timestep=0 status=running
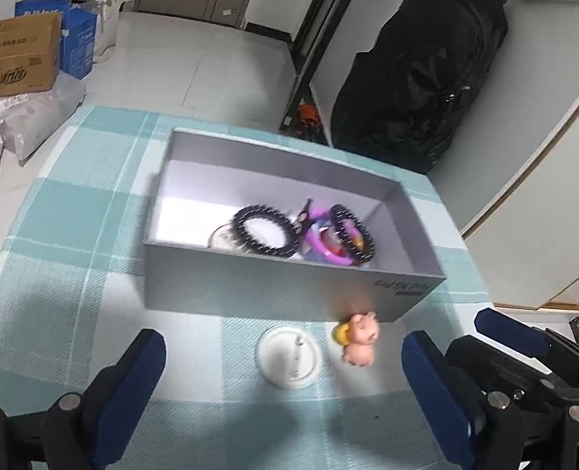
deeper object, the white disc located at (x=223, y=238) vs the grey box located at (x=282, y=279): the white disc
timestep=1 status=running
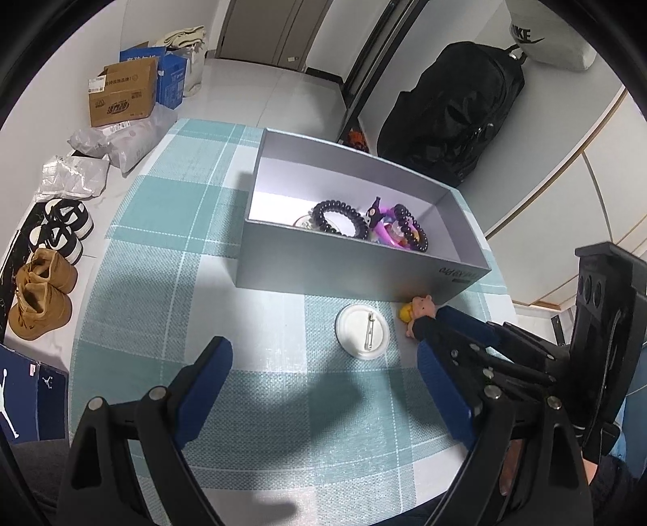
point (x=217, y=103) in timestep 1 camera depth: 102.7 cm
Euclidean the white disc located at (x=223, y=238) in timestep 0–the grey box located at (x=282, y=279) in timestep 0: 7.8 cm
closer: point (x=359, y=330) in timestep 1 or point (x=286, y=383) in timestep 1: point (x=286, y=383) in timestep 1
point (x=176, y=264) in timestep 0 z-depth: 14.2 cm
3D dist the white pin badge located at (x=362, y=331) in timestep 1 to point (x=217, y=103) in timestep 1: 143.4 cm
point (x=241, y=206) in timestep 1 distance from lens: 19.0 cm
